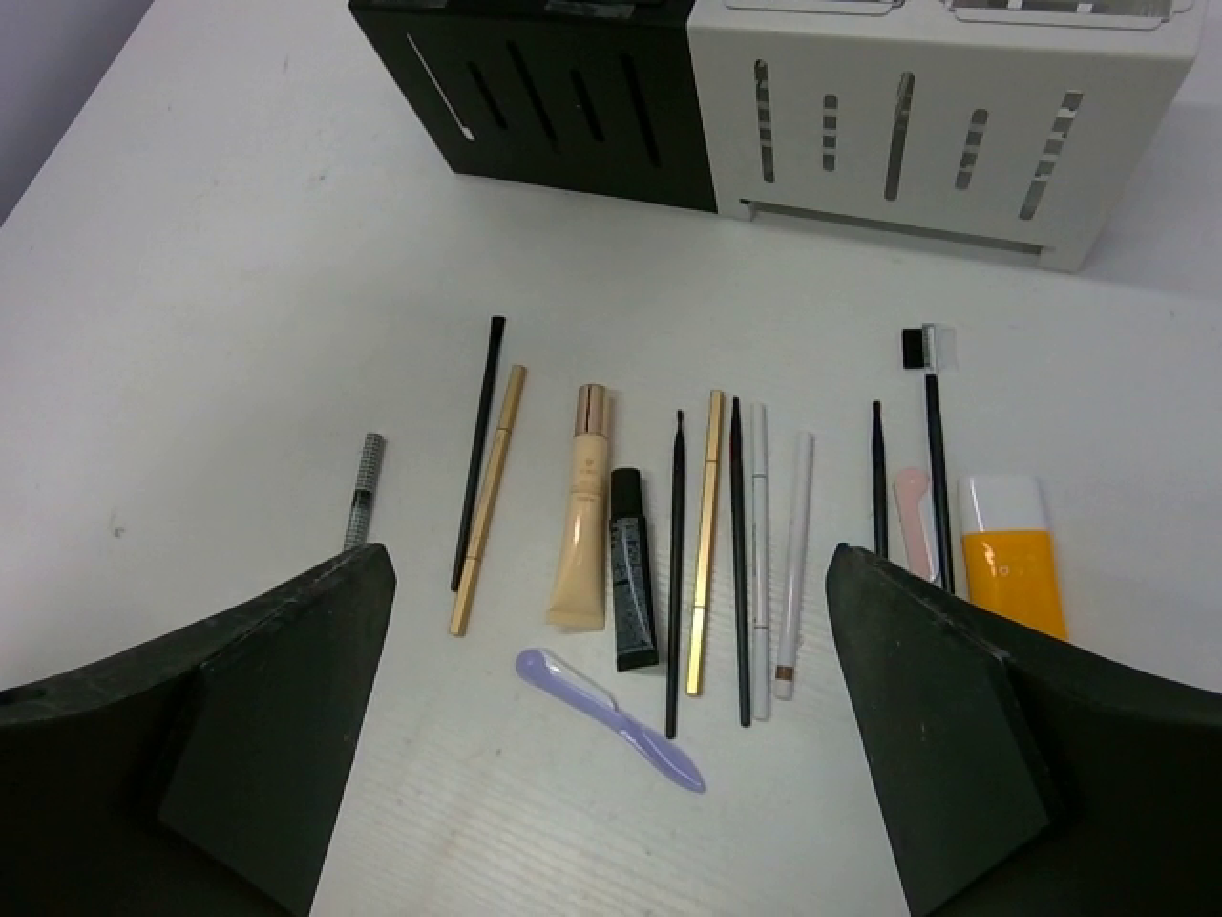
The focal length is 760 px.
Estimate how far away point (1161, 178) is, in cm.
37.5
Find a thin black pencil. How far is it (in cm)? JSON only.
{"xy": [499, 319], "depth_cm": 44.4}
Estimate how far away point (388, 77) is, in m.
0.553
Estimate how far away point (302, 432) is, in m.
0.456
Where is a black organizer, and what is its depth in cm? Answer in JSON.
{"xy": [558, 94], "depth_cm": 38.9}
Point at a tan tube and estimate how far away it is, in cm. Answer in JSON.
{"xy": [579, 597], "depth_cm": 36.5}
